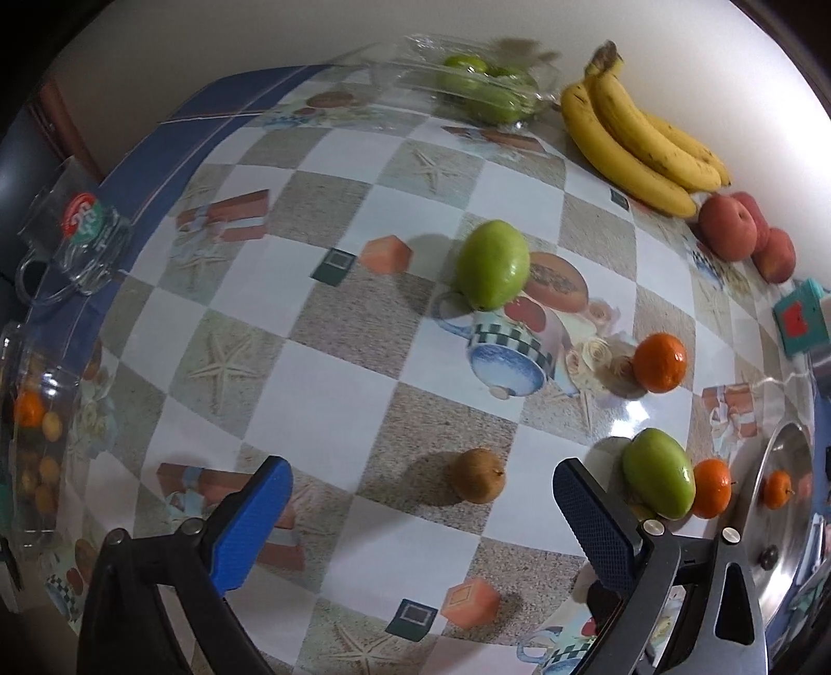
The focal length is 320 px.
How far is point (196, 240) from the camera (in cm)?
18.4
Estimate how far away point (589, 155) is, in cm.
21.2
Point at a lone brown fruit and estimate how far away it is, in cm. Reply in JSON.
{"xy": [478, 475], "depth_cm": 13.1}
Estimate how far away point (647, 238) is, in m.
0.202
